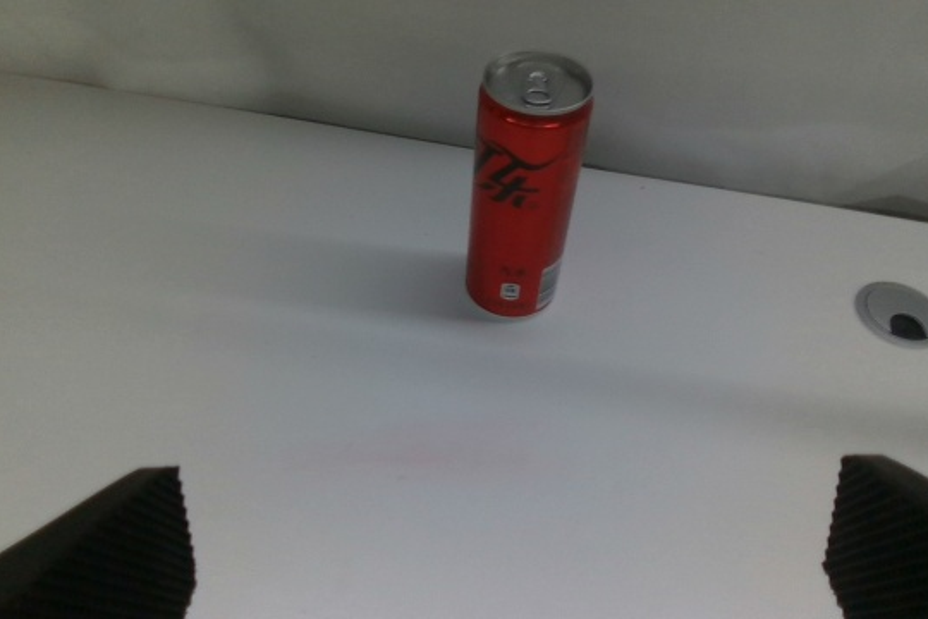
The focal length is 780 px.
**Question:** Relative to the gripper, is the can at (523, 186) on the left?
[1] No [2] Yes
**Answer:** 1

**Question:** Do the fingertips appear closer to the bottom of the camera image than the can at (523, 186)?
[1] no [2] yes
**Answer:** 2

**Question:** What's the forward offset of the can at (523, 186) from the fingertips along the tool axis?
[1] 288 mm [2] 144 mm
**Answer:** 1

